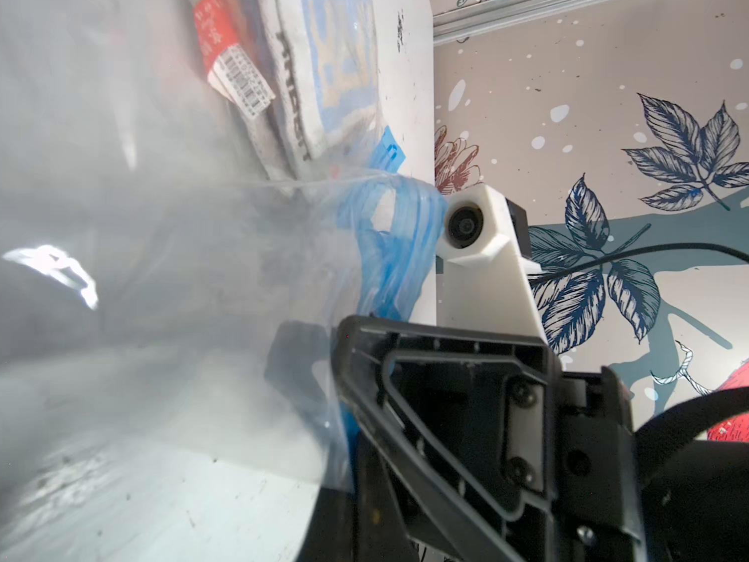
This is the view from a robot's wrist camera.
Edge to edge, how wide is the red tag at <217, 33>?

16 mm

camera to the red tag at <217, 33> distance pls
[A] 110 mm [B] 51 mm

[A]

